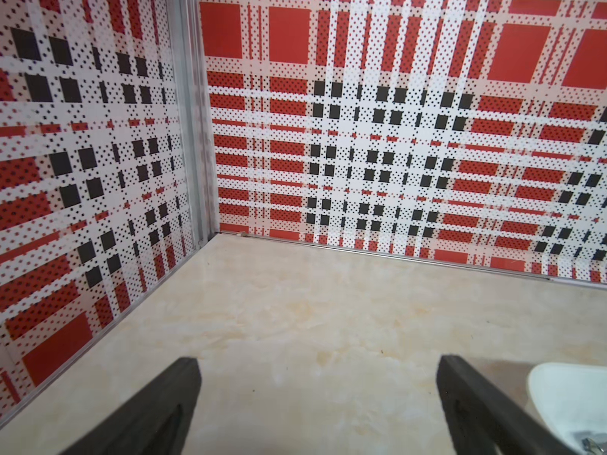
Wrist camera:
**camera to the spot at <110, 44> distance pls
[A] 32.1 cm
[B] 18.6 cm**
A

**Depth reading at the spot at <301, 381>?
[A] 77.5 cm
[B] 45.1 cm
[C] 26.2 cm**
C

**Let me know the depth of the box at <599, 397>.
[A] 21.2 cm
[B] 44.5 cm**
A

**whats closer to the camera the spot at <237, 287> or the spot at <59, 90>
[A] the spot at <237, 287>
[B] the spot at <59, 90>**
B

**How far off is the spot at <464, 266> from whoever took this picture?
[A] 231.5 cm
[B] 51.3 cm
[C] 24.2 cm
[D] 109.0 cm**
B

**Distance of the spot at <375, 249> from camera < 20 cm?
[A] Yes
[B] No**
B

**What's the camera's distance to the spot at <553, 419>?
[A] 32.4 cm
[B] 14.9 cm
[C] 22.0 cm**
C

